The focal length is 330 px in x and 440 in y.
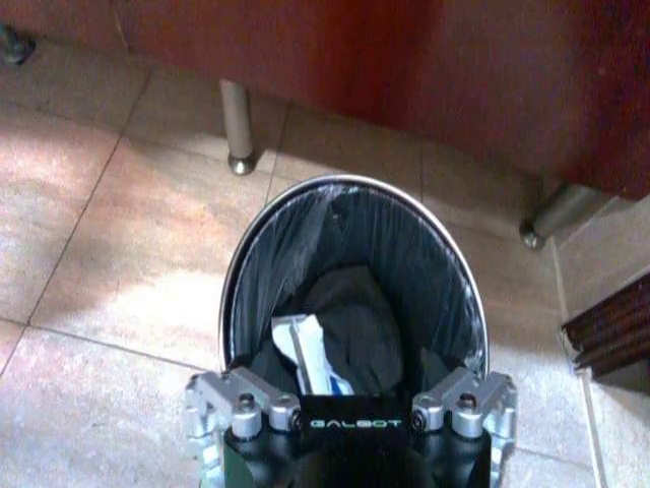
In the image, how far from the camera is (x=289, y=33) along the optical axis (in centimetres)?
41.4

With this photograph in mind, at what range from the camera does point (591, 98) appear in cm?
40.6

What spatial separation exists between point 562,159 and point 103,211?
2.499ft

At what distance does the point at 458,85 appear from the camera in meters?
0.42

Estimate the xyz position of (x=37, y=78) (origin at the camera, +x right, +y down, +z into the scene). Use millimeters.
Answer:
(-607, -272, 688)

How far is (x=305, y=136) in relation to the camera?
0.72 m

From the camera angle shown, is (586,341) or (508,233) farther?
(508,233)

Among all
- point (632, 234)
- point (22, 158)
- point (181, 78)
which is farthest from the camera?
point (181, 78)

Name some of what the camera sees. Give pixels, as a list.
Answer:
- black trash bin (406, 254)

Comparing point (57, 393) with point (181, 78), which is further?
point (181, 78)

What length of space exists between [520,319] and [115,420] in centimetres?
69.9

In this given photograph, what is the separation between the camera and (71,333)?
519 millimetres

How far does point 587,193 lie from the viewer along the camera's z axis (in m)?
0.58

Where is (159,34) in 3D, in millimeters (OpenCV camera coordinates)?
(-228, -222, 445)

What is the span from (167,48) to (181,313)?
1.004 feet

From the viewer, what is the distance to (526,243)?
69.0 cm

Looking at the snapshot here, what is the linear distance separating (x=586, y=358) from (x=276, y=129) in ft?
2.20

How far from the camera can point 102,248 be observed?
1.891ft
